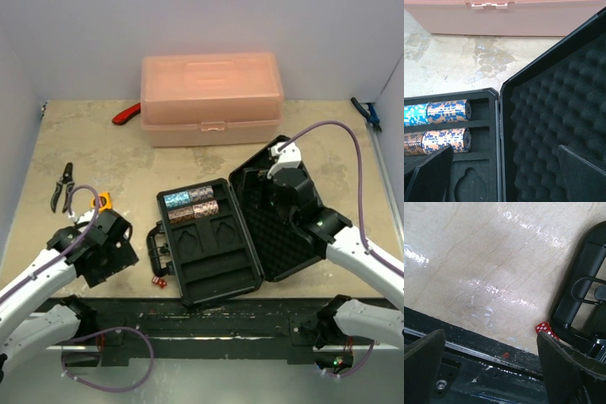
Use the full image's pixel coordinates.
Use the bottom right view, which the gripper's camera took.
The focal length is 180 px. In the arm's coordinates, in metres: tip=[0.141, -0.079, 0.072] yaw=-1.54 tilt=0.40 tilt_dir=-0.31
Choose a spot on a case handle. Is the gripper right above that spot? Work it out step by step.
Case handle: at (579, 291)
Where the gripper would land: (484, 298)
Offset right in the image ≈ 0.100 m
Offset up in the image ≈ 0.015 m
Image right, in the arm's axes = (cos(yaw), sin(yaw)) = (cos(-1.54), sin(-1.54)) = (0.031, -1.000)
Image up, in the arm's axes = (-sin(yaw), cos(yaw)) = (1.000, 0.031)
Move = offset right · image right + offset up · image up = 0.100 · (0.031, -1.000) + 0.015 · (1.000, 0.031) = (0.018, -0.100) m
Goal = tip + move = (0.141, -0.079) + (0.018, -0.100) = (0.159, -0.179) m
Length of the move = √(0.018² + (-0.100)²) = 0.102 m
Lined up (within 0.02 m)? 0.102 ≥ 0.02, so no
